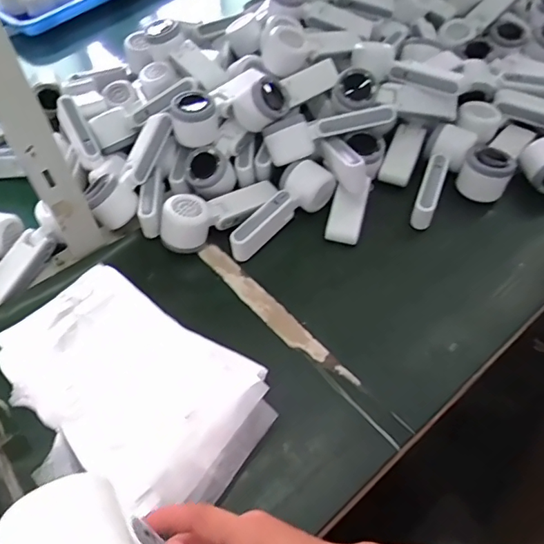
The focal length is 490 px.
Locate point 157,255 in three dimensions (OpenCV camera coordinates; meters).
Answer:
(-0.147, -0.021, 0.618)

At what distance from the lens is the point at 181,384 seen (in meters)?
0.485

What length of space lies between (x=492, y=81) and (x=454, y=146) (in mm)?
146

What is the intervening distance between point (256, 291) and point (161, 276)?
0.122 meters

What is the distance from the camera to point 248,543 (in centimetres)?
31.6

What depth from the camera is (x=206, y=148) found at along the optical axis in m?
0.640

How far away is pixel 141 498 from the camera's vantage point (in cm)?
41.4

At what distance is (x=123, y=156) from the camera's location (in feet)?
2.166

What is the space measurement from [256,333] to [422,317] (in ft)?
0.653

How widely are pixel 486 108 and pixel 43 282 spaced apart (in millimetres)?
636

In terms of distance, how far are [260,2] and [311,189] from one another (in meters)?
0.377

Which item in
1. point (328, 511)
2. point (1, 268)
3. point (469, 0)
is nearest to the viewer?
point (328, 511)

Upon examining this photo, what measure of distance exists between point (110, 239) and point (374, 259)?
0.340m

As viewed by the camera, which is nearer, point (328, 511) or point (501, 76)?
point (328, 511)

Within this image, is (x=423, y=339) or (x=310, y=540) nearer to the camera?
(x=310, y=540)

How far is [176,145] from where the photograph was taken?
2.152 ft

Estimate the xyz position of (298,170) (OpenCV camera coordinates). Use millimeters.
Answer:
(34, -132, 630)

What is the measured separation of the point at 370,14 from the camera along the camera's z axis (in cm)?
78.0

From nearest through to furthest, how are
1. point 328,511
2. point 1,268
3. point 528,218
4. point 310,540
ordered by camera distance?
point 310,540
point 328,511
point 1,268
point 528,218

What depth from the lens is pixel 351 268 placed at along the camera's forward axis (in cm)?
62.8

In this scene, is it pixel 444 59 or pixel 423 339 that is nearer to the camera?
pixel 423 339

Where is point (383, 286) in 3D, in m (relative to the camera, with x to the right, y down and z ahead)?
(0.137, 0.018, 0.618)

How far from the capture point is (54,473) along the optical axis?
444 mm
